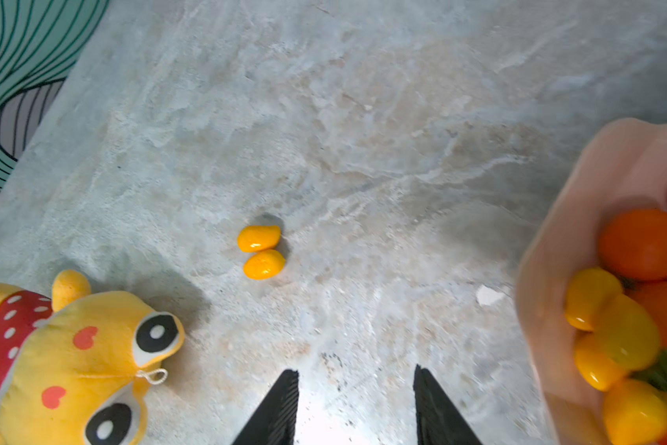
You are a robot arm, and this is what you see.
Query: Is it more than 400 mm in a straight line from the gripper's fingertips to the yellow plush toy located at 64,362?
Result: No
Query: Which direction on screen, down or up, brings the fruit bowl located at 637,156 to the yellow plush toy located at 64,362?
Result: Down
Query: Determine if the fruit bowl located at 637,156 sits right or left of the yellow plush toy located at 64,362 in the picture.
Result: Right
